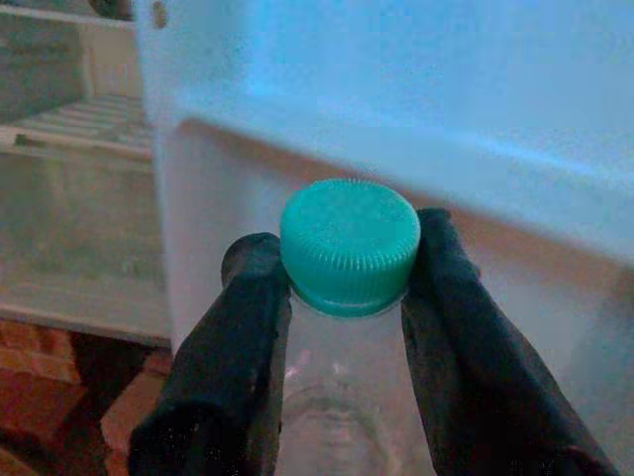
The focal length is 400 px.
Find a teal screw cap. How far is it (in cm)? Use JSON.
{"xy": [349, 245], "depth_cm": 7.7}
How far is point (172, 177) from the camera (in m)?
0.28
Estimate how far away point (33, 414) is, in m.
0.62
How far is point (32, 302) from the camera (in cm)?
58.8
